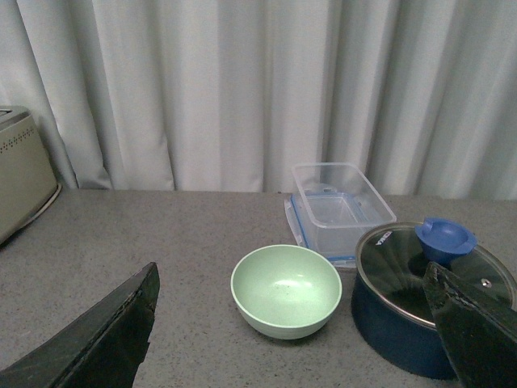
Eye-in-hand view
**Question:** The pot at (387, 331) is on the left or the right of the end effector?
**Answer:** Right

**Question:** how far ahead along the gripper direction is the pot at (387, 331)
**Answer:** Around 5.9 in

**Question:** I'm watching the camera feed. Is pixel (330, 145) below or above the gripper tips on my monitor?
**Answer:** Above

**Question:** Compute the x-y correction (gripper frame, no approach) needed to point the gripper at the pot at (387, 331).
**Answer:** Right by 5.1 in, down by 8.9 in

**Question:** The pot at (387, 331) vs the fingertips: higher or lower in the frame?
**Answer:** Lower

